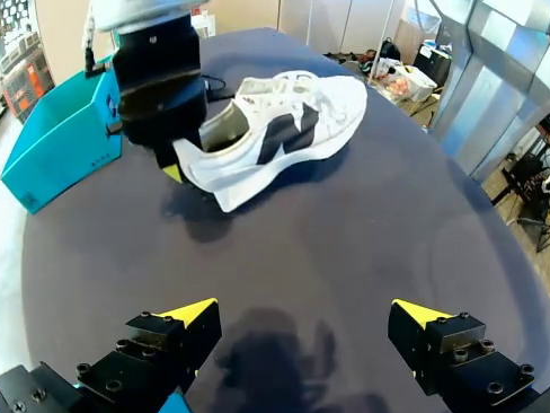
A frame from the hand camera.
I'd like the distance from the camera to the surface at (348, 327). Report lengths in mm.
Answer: 252 mm
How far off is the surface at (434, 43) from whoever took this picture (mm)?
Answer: 1654 mm
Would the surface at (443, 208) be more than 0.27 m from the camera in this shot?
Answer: Yep
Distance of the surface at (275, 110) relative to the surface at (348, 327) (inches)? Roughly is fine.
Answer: 11 in
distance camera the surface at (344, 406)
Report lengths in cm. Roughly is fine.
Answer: 20 cm
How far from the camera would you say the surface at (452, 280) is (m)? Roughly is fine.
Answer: 0.27 m
